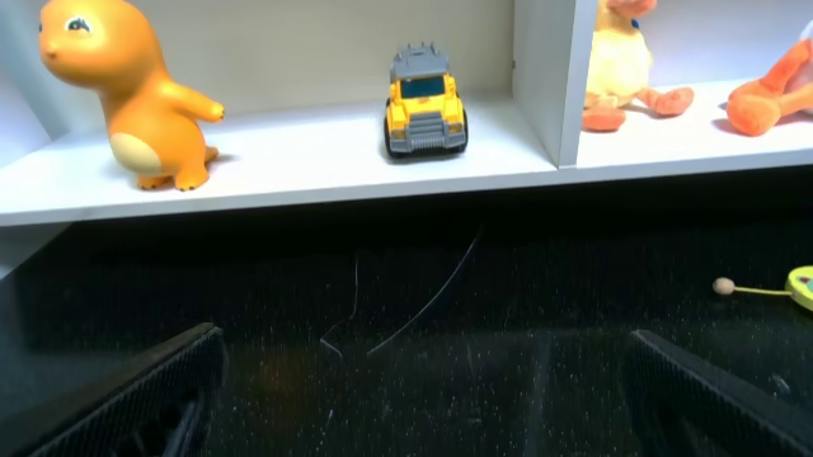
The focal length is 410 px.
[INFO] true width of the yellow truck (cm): 5.3
